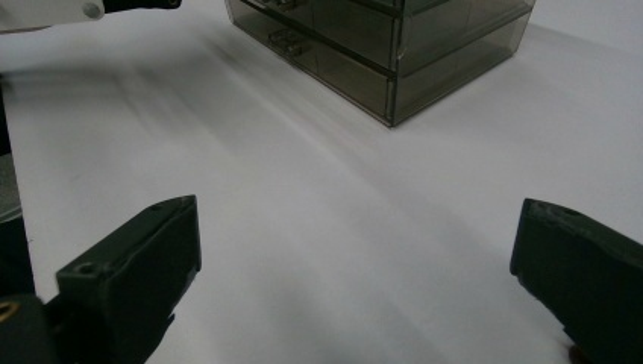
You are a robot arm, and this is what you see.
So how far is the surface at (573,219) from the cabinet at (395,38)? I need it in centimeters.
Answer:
About 12.7 cm.
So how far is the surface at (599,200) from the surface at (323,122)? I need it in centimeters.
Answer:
About 15.8 cm.
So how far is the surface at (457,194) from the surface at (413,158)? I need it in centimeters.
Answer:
About 3.4 cm.
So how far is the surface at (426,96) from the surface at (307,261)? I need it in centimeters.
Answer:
About 13.3 cm.
